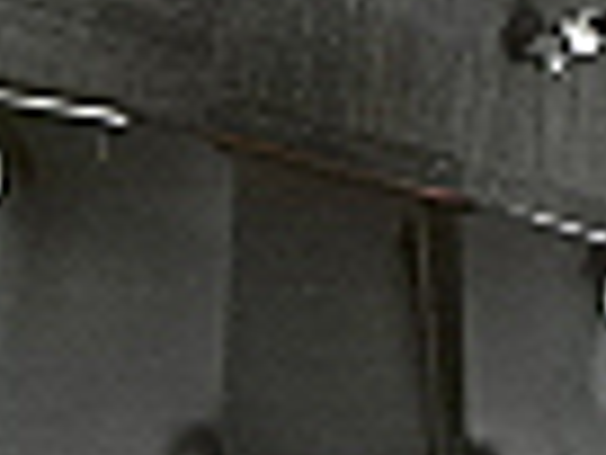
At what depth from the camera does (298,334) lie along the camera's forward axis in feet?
1.858

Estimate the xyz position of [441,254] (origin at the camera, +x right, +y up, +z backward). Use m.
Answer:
(0.110, -0.021, -0.632)

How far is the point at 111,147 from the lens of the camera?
0.499 meters

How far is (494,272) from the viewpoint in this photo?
627 millimetres

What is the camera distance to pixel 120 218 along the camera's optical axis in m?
0.489

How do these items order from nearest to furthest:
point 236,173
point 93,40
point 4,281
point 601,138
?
point 4,281 < point 236,173 < point 93,40 < point 601,138

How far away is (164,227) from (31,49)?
34.3 centimetres

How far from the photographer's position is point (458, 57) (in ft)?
3.306

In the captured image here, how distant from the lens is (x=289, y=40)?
0.891 metres

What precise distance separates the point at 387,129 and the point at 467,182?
0.132 metres

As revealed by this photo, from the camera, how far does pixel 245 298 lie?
0.556 m

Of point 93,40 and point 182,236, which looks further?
point 93,40

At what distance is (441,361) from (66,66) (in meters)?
0.445

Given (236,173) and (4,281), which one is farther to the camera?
(236,173)

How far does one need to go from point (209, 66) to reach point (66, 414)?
1.575 ft

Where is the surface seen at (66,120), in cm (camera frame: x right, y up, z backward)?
(-14.3, 6.5, -48.8)

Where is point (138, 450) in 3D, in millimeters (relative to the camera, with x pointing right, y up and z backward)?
(-93, -126, -458)

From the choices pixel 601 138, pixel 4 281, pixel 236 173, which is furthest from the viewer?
pixel 601 138

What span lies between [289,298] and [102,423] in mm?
169

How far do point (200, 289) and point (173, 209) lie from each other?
0.054 meters

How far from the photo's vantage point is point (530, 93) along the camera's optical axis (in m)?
1.061

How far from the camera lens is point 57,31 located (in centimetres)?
76.5

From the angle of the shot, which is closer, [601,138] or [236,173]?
[236,173]
